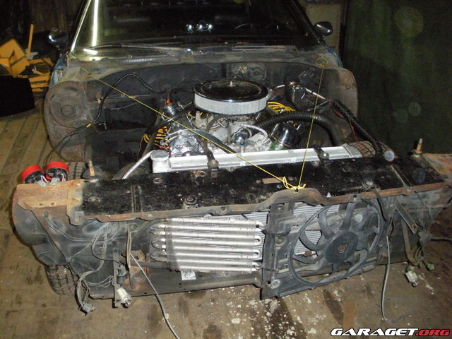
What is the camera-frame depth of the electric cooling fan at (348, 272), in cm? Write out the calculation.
Edges: (382, 202), (307, 288)
Real span parallel to the image plane ≈ 39.9 cm
Apparent span = √((382 - 307)² + (288 - 202)²) = 114 px
Focal length ≈ 470 px
Distance from the camera = focal length × real span / apparent span = 470 × 39.9 / 114 = 164.5 cm
